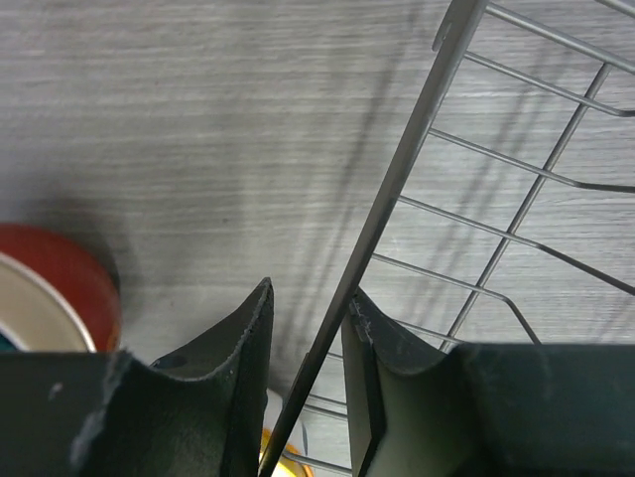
Who is nearer to the camera, point (188, 80) or point (38, 307)?

point (38, 307)

Who is nearer to the camera, the red bowl near (69, 283) or point (243, 179)?

red bowl near (69, 283)

Would you say point (467, 160) lies more than 5 inches from where the camera is? True or false?

true

distance from point (243, 179) to the red bowl near (69, 283) (inches)? Round it. Leave out the unit.

4

